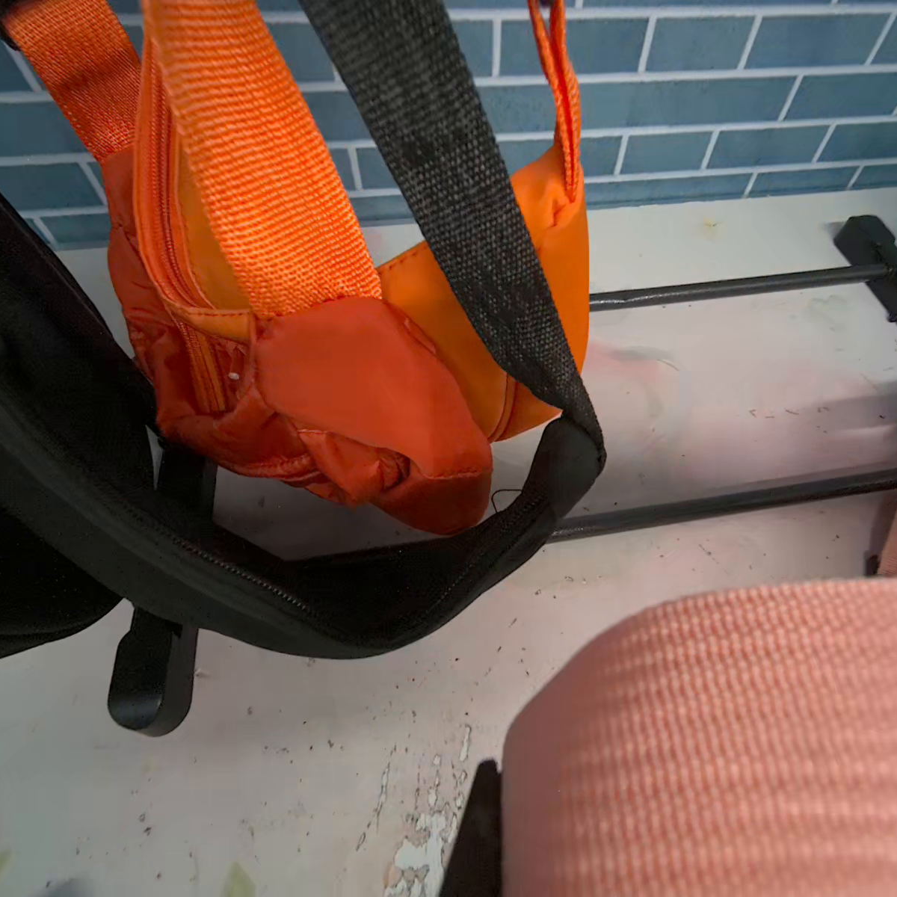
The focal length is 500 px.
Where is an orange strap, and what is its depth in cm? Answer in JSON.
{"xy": [72, 39], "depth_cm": 19.4}
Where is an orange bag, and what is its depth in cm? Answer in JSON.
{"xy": [322, 368], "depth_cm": 15.1}
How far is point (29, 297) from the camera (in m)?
0.193
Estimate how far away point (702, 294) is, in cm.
43.0
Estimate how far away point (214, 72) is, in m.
0.111
